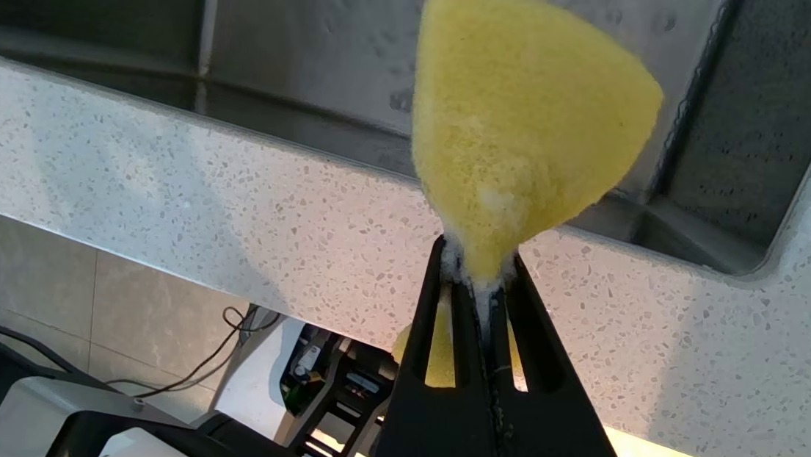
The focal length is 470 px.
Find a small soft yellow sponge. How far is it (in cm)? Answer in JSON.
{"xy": [539, 98], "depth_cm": 10.3}
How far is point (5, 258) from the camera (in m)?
1.493
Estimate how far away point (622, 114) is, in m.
0.107
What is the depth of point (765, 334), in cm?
24.7
